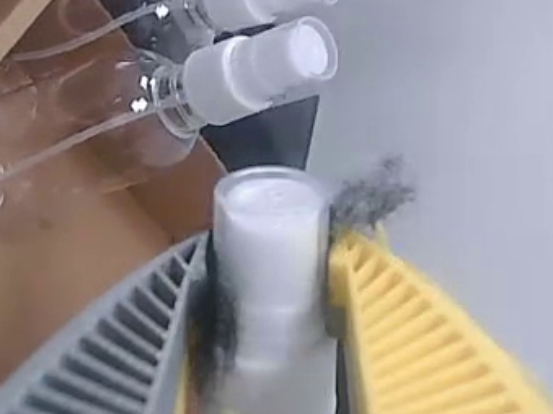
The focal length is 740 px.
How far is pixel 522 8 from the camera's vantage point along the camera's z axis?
116.8 centimetres

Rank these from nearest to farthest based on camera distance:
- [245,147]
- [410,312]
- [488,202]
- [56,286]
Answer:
[410,312]
[56,286]
[245,147]
[488,202]

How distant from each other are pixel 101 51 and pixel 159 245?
130mm

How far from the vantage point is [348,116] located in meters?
1.32

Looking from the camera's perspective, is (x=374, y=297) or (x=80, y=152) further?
(x=80, y=152)

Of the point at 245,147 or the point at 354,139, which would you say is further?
the point at 354,139

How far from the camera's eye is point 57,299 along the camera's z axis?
0.30 m

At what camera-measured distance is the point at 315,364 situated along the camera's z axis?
127 mm

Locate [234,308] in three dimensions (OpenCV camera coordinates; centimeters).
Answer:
(-0.7, 1.7, 12.5)

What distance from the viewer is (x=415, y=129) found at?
1.19 m

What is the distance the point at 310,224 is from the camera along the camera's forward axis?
118mm

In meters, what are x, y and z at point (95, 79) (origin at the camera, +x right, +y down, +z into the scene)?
(-0.055, -0.039, 0.229)

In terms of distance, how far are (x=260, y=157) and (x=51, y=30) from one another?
231 mm

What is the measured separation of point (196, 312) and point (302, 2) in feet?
0.43

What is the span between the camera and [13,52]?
0.936 ft

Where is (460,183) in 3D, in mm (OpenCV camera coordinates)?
(269, -34, 1068)

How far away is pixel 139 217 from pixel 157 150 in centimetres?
12.9

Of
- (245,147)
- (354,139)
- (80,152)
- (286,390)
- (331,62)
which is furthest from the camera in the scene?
(354,139)

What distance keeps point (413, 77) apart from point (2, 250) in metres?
1.06

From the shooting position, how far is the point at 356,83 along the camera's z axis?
1.36 metres

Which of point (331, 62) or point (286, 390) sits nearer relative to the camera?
point (286, 390)

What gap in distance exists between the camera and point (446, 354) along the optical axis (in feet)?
0.32
